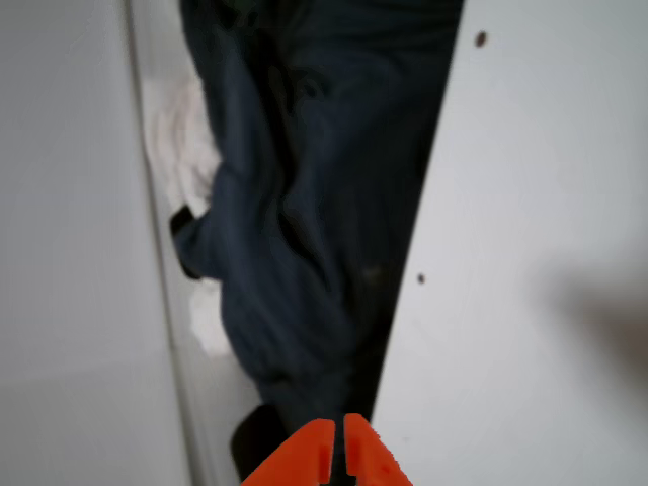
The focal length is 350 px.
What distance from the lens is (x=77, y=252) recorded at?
1.088 meters

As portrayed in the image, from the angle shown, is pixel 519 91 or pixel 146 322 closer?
pixel 519 91

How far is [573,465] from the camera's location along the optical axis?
168mm

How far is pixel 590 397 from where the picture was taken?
0.159 m

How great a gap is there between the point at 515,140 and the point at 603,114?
1.58 inches

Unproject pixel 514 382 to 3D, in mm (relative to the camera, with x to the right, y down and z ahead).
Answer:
(106, 74, 194)

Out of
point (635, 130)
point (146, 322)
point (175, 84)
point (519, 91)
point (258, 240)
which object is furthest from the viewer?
point (146, 322)

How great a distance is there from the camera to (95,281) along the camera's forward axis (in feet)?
3.756

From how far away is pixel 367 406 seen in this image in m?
0.574

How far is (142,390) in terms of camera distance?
120.4 centimetres

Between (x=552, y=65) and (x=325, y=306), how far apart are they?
327 mm

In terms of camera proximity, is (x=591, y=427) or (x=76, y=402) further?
(x=76, y=402)

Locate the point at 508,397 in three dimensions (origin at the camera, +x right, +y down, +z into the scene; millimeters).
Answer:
(105, 84, 199)

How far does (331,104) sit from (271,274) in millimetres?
228

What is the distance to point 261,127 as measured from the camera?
45.4 cm

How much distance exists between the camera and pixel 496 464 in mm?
211

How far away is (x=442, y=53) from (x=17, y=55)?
1067mm
